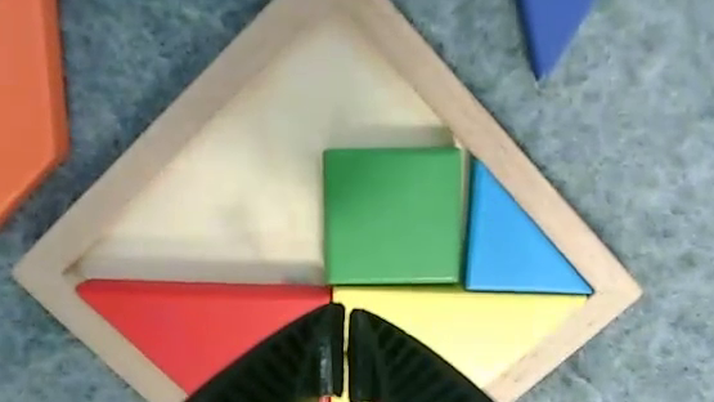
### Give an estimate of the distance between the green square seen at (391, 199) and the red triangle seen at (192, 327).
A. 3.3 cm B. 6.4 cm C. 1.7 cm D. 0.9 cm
B

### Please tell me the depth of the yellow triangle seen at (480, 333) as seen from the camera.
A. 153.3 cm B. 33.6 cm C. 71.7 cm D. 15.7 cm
D

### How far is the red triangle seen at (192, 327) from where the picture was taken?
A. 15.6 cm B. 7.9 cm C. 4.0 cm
A

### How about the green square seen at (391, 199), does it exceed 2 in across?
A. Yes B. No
B

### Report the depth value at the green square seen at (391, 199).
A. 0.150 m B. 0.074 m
A

